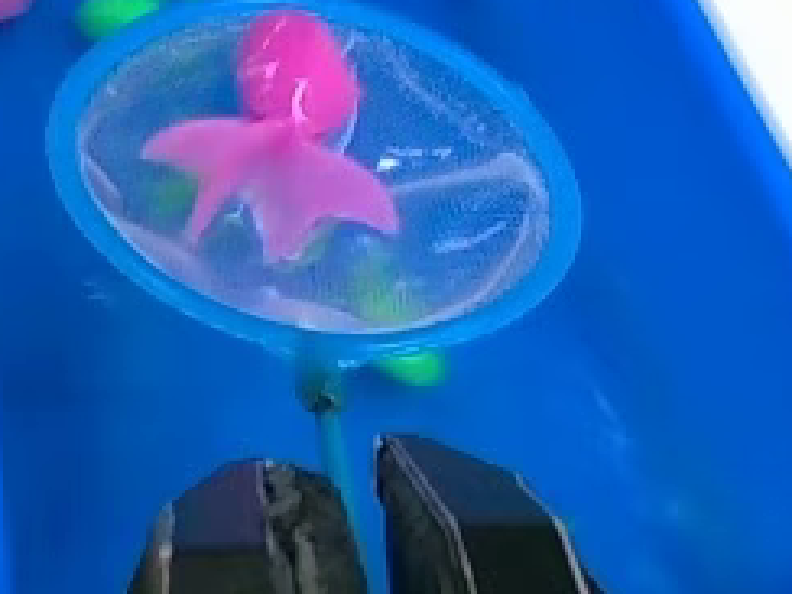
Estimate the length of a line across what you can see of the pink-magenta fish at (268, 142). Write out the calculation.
Actual span ≈ 2.8 cm
Opposite edges: (182, 169), (352, 116)
Span in pixels = √((352 − 182)² + (169 − 116)²) = 178 px
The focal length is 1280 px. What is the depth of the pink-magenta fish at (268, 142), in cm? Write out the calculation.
Depth = focal length × actual span / span in pixels = 1280 × 2.8 / 178 = 20.1 cm
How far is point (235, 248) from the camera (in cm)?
18.2
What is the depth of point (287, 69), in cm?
19.5
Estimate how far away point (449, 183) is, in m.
0.20
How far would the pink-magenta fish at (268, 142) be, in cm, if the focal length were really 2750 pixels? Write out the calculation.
Depth = focal length × actual span / span in pixels = 2750 × 2.8 / 178 = 43.3 cm
